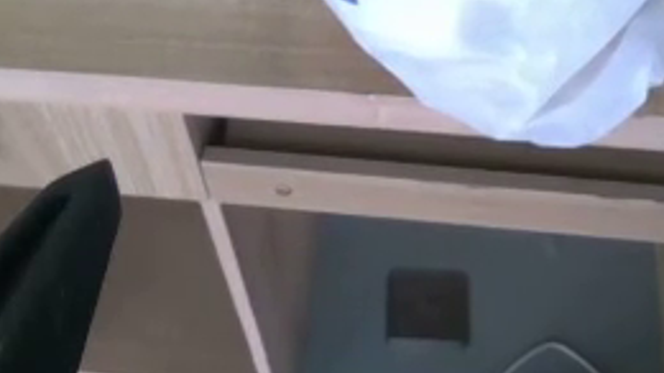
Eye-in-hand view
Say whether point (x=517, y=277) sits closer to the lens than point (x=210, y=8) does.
no

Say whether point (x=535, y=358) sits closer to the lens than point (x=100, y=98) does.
no

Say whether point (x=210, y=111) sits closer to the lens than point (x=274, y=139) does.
yes

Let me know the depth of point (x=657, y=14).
0.478 m

